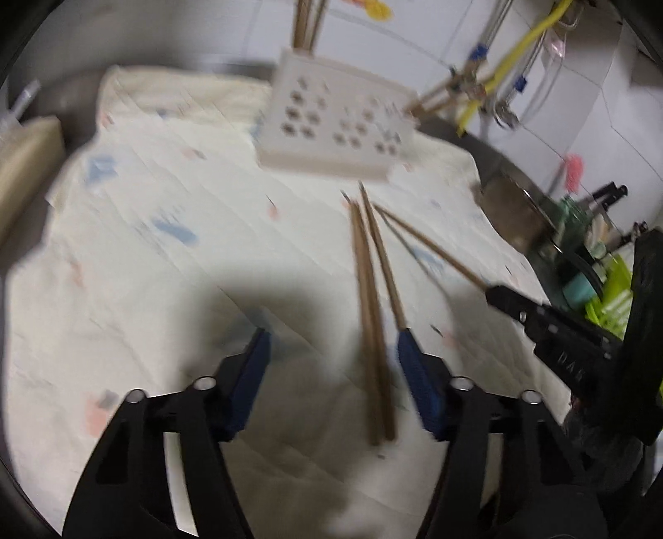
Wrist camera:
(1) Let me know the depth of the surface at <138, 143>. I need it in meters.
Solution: Approximately 0.221 meters.
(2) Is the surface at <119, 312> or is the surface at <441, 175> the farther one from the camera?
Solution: The surface at <441, 175>.
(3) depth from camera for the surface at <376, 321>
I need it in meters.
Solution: Approximately 0.187 meters.
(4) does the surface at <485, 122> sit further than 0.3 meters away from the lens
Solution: Yes.
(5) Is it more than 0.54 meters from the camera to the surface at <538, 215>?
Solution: No.
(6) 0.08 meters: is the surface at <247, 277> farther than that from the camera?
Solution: Yes.
